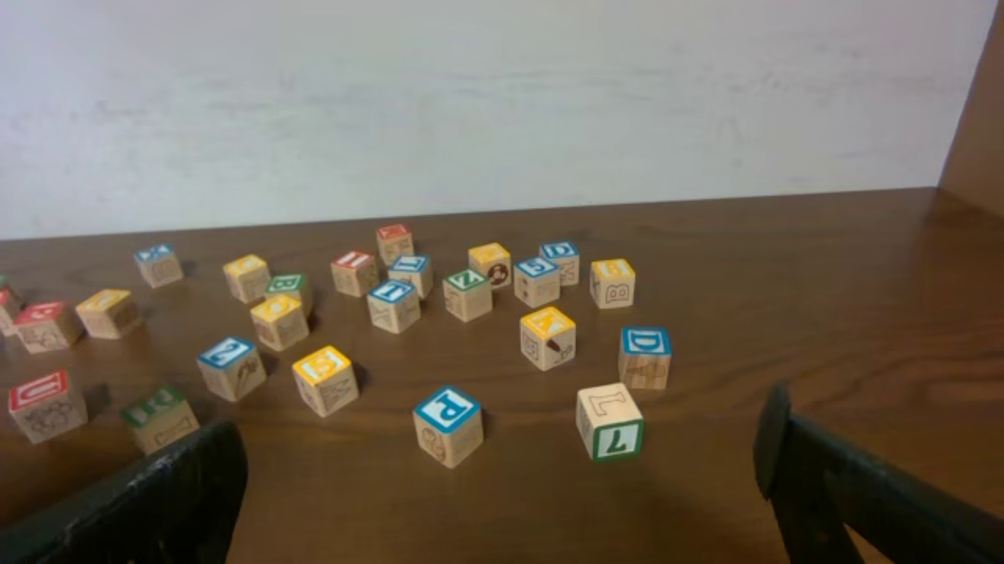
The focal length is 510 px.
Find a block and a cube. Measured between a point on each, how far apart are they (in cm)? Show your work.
Block: pixel (447, 414), depth: about 29.5 cm
Cube: pixel (607, 415), depth: about 29.0 cm
Offset across the image: about 9.2 cm
Depth offset = 29.5 - 29.0 = 0.5 cm
Distance = sqrt(offset across the image^2 + depth offset^2) = sqrt(9.2^2 + 0.5^2) = 9.2 cm
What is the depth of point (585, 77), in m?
0.557
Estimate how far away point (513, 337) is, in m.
0.408
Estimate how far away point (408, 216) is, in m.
0.626
